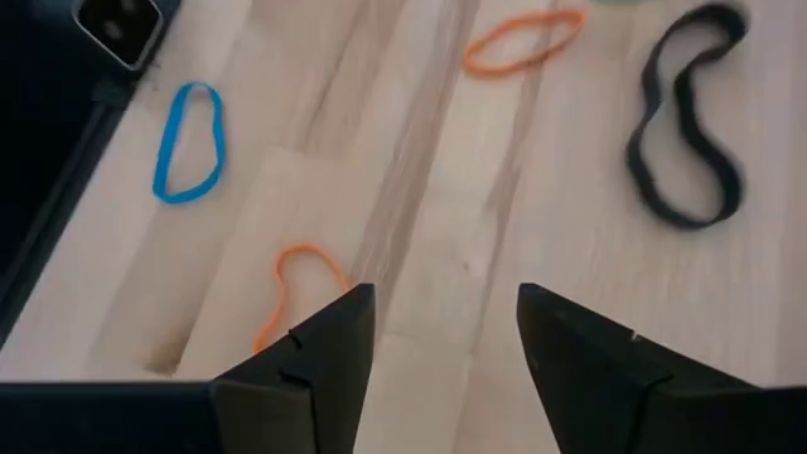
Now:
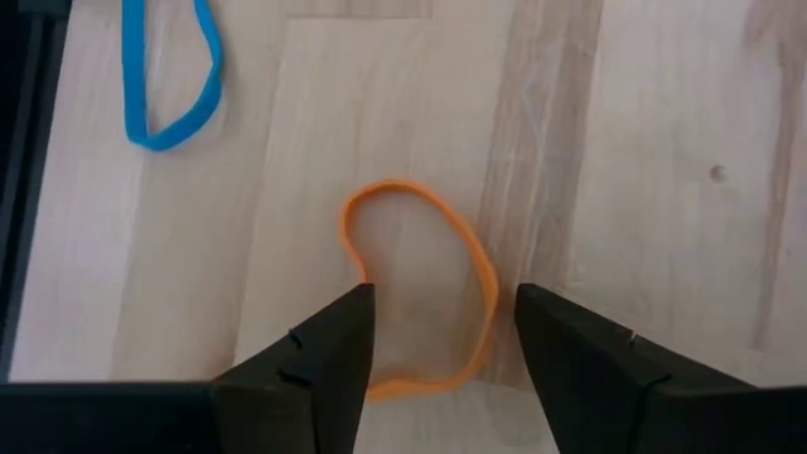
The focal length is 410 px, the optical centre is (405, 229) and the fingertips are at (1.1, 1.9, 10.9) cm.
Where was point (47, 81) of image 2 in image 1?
[95, 146]
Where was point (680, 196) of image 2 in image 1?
[449, 277]
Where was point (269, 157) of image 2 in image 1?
[239, 220]
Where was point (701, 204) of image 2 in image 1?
[458, 282]
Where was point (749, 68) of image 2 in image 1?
[485, 220]
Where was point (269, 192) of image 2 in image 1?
[234, 241]
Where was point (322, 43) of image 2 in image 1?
[285, 165]
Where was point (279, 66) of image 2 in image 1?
[256, 171]
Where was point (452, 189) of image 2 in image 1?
[339, 255]
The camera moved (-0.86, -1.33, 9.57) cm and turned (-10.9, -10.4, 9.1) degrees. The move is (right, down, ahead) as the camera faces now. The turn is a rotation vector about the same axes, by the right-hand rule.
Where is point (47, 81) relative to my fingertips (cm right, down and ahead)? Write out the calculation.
Same point in image 1: (95, 146)
Lens distortion: small
With the camera's turn undone = (95, 146) rotated by (10.9, 10.4, -9.1) degrees = (174, 118)
Parallax in x = 174 - 47 = 127 px
Pixels from centre = 174 - 405 = -231 px
Depth = (focal length * move right - pixels from centre * move ahead) / parallax = (410 * (-0.86) - (-231) * 9.57) / 127 = (-352.6 - (-2210.67)) / 127 = 1858.07 / 127 = 14.6 cm
Right of the camera ~ -12.9 cm
Down from the camera ~ -5.3 cm
Offset = (right, down, depth) - fingertips = (-12.9, -5.3, 14.6) - (1.1, 1.9, 10.9) = (-14.0, -7.2, 3.7) cm
Between the fingers? no
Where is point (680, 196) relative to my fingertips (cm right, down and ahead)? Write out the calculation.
Same point in image 1: (449, 277)
Lens distortion: small
With the camera's turn undone = (449, 277) rotated by (10.9, 10.4, -9.1) degrees = (527, 185)
Parallax in x = 527 - 680 = -153 px
Pixels from centre = 527 - 405 = 122 px
Depth = (focal length * move right - pixels from centre * move ahead) / parallax = (410 * (-0.86) - 122 * 9.57) / (-153) = (-352.6 - 1167.54) / (-153) = -1520.14 / (-153) = 9.9 cm
Right of the camera = (x - centre x) * depth / focal length = (680 - 405) * 9.9 / 410 = 6.6 cm
Down from the camera = (y - centre y) * depth / focal length = (196 - 229) * 9.9 / 410 = -0.8 cm
Offset = (right, down, depth) - fingertips = (6.6, -0.8, 9.9) - (1.1, 1.9, 10.9) = (5.5, -2.7, -1.0) cm
Between the fingers? no
